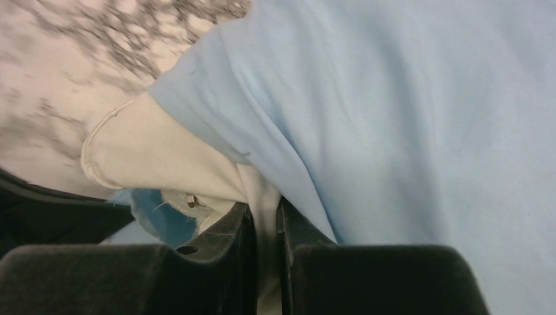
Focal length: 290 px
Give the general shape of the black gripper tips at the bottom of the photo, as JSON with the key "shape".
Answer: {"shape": "blocky"}
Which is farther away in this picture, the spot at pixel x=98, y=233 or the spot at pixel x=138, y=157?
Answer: spot at pixel x=98, y=233
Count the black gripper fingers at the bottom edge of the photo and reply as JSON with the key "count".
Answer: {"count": 2}
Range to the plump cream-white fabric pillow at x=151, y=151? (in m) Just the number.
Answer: 0.148
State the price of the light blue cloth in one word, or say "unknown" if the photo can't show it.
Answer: Unknown
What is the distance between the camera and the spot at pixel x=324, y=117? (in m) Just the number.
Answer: 0.143
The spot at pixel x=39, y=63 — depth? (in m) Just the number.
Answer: 0.326
